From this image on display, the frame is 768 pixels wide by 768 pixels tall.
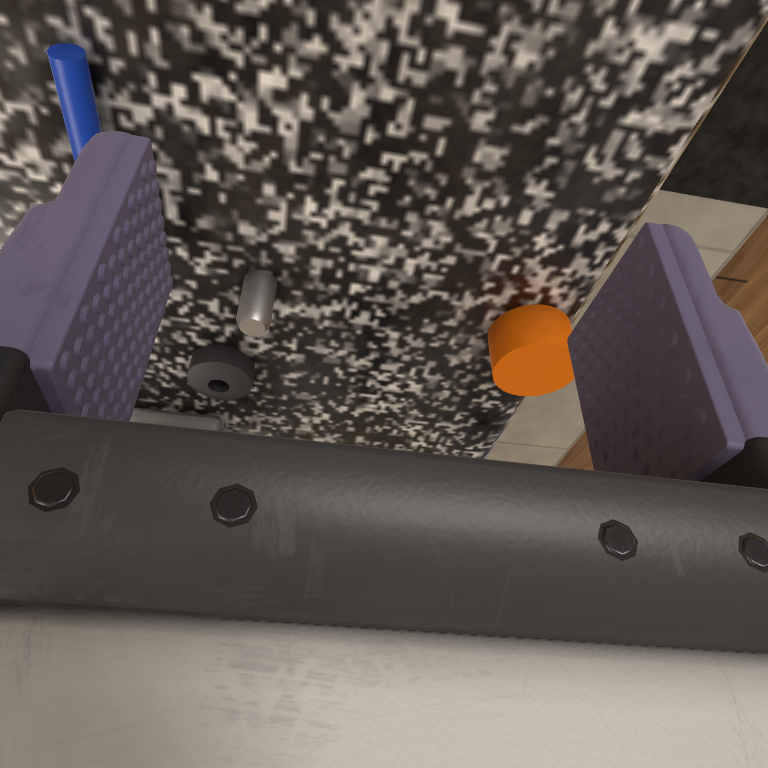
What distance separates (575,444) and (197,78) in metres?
2.175

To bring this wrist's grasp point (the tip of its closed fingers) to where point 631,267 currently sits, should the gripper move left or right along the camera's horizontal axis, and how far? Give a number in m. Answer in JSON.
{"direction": "right", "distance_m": 0.049}

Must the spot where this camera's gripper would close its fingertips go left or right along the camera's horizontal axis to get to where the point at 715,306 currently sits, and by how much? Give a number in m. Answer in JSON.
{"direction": "right", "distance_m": 0.057}

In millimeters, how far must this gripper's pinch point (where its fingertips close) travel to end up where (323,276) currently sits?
167

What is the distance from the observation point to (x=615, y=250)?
0.917ft

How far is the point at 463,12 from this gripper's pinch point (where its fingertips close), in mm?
119

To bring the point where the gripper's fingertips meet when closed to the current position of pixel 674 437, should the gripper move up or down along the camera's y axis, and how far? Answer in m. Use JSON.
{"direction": "down", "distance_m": 0.037}

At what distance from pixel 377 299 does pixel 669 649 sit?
0.823ft

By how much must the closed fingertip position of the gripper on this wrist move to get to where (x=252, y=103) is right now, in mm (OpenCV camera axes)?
(-51, -76, 94)

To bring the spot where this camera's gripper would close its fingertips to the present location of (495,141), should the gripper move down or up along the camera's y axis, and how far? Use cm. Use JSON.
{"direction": "up", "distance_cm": 6.7}

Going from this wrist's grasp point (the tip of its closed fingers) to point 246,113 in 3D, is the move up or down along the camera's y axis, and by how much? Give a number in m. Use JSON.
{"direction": "up", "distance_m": 0.074}

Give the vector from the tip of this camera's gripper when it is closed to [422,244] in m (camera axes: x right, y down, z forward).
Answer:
(0.016, -0.036, 0.146)

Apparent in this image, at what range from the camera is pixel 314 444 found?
6.9 cm

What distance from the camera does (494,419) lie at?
0.390 metres

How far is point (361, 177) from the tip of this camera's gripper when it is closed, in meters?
0.132

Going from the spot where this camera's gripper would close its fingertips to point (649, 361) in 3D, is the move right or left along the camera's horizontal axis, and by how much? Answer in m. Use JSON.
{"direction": "right", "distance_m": 0.048}

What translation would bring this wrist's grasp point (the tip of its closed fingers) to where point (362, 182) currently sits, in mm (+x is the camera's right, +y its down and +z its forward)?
(-11, -56, 120)

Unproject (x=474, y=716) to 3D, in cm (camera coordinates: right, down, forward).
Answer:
(0.8, 3.0, 5.5)

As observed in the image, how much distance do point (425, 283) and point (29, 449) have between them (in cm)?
24.5

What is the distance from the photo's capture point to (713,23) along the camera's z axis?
19.9 centimetres
